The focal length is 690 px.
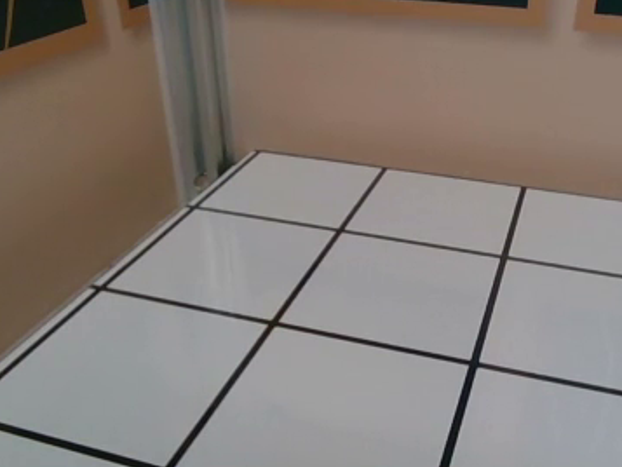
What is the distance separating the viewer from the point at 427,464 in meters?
0.26

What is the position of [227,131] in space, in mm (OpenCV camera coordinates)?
(-64, -78, 553)

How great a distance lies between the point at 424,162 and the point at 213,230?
17.0 centimetres

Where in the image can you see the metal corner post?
[192,23]

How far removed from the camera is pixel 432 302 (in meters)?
0.35

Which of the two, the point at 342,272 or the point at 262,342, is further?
the point at 342,272

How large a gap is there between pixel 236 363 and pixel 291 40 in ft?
0.90

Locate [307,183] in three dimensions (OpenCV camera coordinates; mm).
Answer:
(-2, -34, 485)

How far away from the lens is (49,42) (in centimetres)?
41.2

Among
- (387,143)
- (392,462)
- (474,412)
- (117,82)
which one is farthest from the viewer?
(387,143)

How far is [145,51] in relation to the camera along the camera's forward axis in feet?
1.61

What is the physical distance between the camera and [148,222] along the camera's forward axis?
513 millimetres

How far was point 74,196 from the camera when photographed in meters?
0.43

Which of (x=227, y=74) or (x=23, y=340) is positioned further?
(x=227, y=74)

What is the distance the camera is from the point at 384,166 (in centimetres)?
52.0

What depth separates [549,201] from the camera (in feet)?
1.47

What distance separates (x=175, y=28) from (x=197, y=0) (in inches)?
1.00

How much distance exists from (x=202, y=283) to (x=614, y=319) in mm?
216
